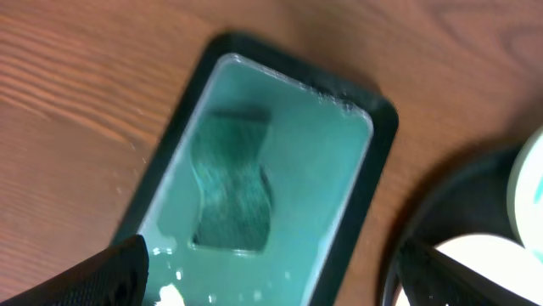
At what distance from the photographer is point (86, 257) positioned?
24.8cm

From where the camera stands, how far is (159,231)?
25.2 centimetres

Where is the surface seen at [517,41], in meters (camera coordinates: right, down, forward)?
(0.280, -0.129, 0.315)

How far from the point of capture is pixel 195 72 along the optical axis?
10.09 inches

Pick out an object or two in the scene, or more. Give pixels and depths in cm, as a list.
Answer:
- green sponge [233,184]: 26.4 cm

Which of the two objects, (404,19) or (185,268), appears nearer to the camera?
(185,268)

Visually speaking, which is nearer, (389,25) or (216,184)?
(216,184)

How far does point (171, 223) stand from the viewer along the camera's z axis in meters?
0.254

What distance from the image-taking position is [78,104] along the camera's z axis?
0.260m

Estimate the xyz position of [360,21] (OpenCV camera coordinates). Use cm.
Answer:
(9.3, -14.3, 29.6)

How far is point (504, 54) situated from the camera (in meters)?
0.312

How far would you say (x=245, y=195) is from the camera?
0.866 feet

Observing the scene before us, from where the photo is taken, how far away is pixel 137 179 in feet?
0.852

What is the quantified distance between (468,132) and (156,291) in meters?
0.356

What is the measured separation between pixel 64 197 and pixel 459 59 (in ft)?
1.410

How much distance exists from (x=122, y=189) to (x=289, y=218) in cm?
16.0

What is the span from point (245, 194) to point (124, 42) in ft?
0.627
